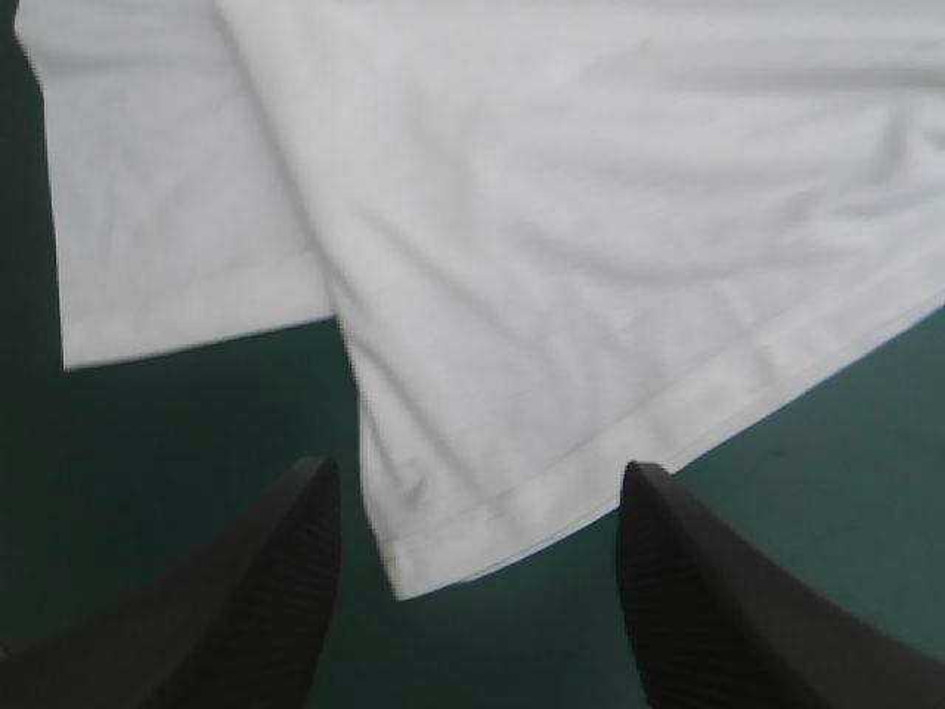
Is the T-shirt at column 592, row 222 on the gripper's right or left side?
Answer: right
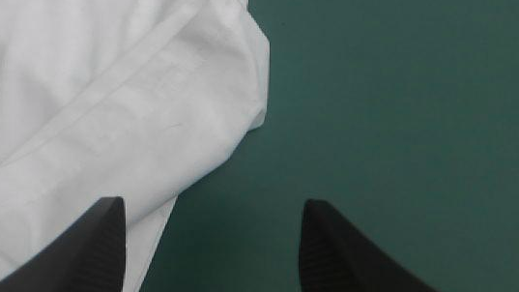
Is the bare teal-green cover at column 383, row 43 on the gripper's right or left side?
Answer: right
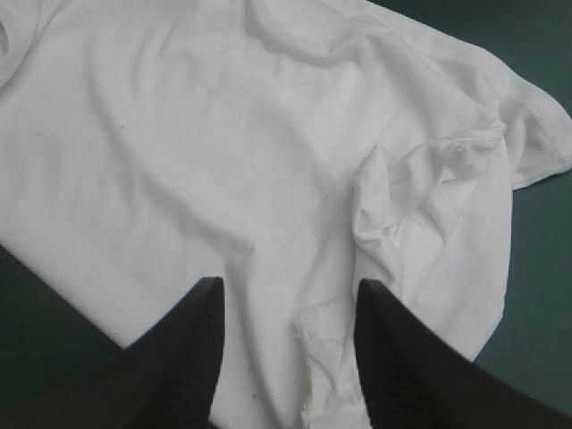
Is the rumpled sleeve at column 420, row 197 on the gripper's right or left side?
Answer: right
